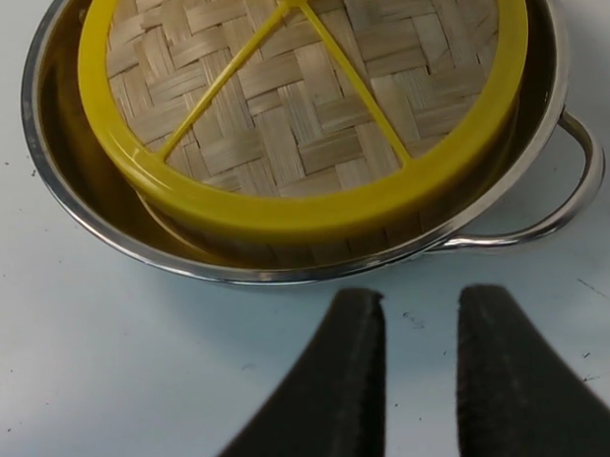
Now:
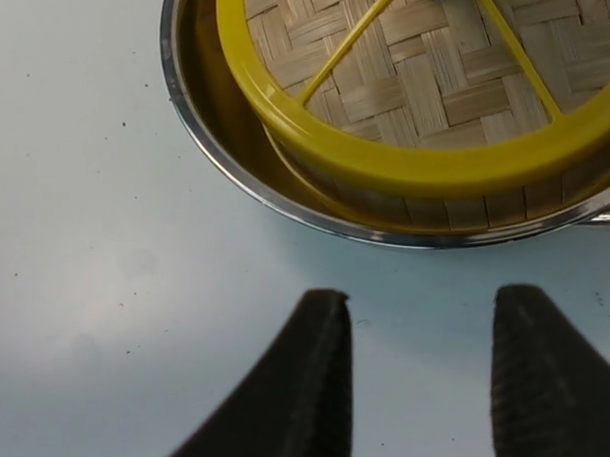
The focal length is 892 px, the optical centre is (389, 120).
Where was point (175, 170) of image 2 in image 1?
[45, 244]
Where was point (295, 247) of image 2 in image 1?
[173, 304]
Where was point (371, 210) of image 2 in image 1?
[241, 257]
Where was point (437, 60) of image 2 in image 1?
[293, 112]
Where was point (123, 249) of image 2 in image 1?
out of view
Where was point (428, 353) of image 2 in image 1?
hidden
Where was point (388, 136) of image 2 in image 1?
[254, 180]
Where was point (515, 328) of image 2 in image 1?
on the gripper
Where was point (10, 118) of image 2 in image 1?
out of view
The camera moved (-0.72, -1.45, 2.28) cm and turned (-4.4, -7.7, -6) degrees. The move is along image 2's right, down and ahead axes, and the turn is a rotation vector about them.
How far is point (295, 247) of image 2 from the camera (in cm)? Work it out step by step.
Same point in image 1: (173, 304)
Lens distortion: small
Without the rotation = (173, 304) rotated by (4.4, 7.7, 6) degrees = (285, 214)
Parallax in y = 214 - 247 = -33 px
Pixels from centre = 214 - 120 = 94 px
Depth = (focal length * move down - pixels from centre * move ahead) / parallax = (892 * (-1.45) - 94 * 2.28) / (-33) = (-1293.4 - 214.32) / (-33) = -1507.72 / (-33) = 45.7 cm
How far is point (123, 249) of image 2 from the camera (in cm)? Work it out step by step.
Same point in image 1: out of view, so can't triangulate
Depth by eye ≈ 46.9 cm
